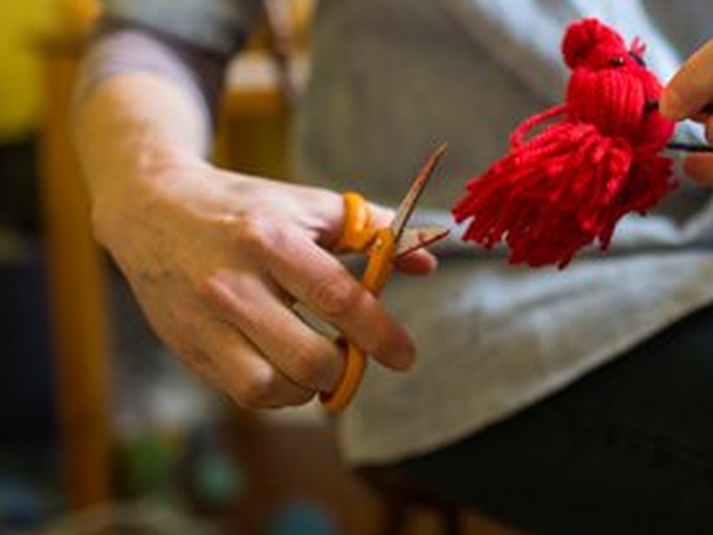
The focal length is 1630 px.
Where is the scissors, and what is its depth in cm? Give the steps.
Position in the image: (375, 267)
Edge pixels: (329, 412), (435, 148)
Apparent size = sqrt((435 - 329)**2 + (412 - 148)**2) = 284 px
Physical size ~ 11.5 cm
Depth = focal length * physical size / apparent size = 1630 * 11.5 / 284 = 66.0 cm
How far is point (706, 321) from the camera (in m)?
0.780
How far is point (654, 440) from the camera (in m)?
0.753
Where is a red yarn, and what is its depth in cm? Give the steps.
Position in the image: (577, 158)
Edge pixels: (510, 262), (641, 45)
Apparent size = sqrt((641 - 510)**2 + (262 - 45)**2) = 253 px
Physical size ~ 9.9 cm
Depth = focal length * physical size / apparent size = 1630 * 9.9 / 253 = 63.8 cm
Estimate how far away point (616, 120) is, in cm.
64.5
